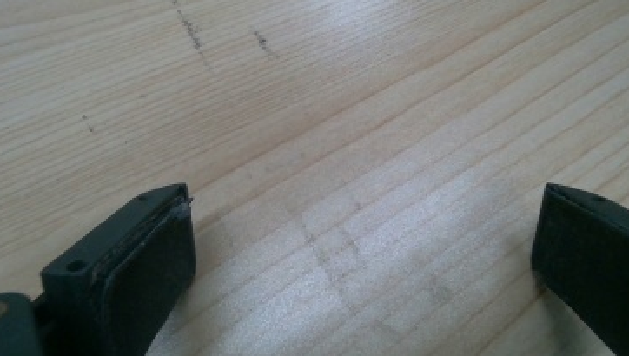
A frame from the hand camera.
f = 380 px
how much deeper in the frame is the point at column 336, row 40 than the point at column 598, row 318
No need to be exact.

7 centimetres

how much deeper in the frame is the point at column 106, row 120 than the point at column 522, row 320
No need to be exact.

2 centimetres

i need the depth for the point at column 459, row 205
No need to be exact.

12 centimetres

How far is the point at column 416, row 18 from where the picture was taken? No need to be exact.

15 centimetres

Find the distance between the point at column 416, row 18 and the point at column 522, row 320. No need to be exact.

12 centimetres

